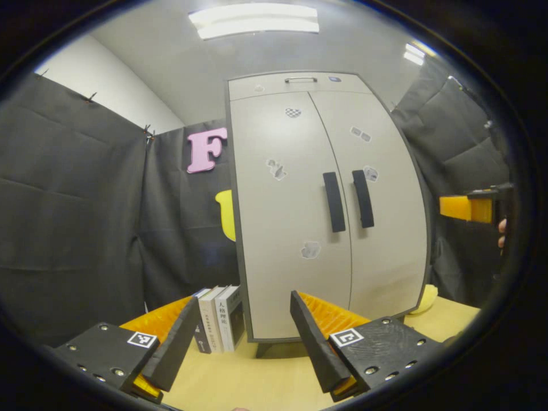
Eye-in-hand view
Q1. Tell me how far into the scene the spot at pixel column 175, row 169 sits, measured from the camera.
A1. 39.3 in

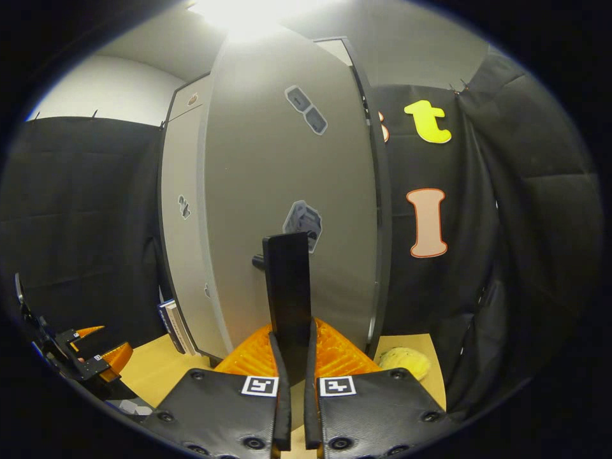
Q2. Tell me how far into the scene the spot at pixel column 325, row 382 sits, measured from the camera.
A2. 2.5 in

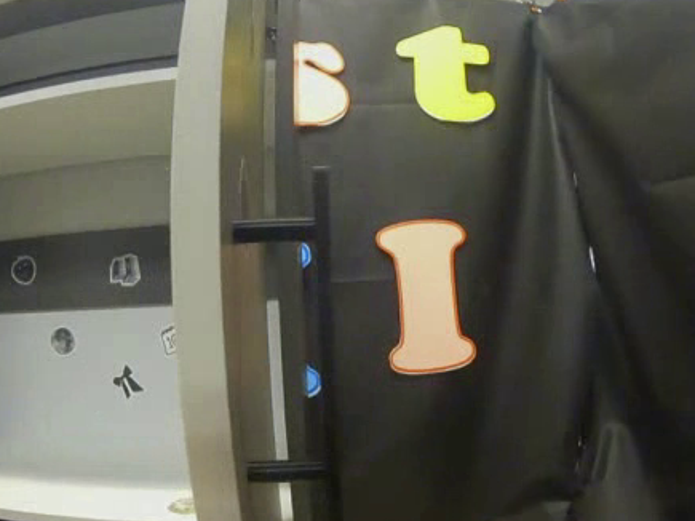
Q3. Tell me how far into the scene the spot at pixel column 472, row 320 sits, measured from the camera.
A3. 34.9 in

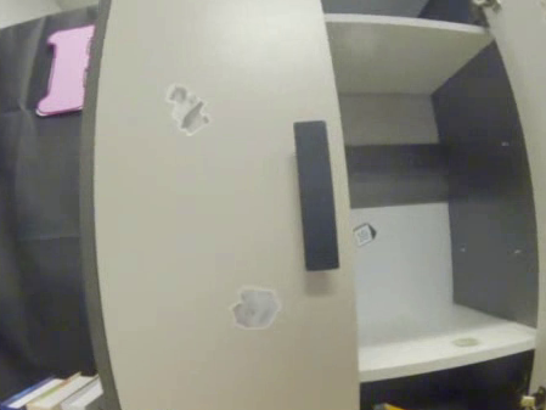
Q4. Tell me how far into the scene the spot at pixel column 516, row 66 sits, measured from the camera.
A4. 15.2 in

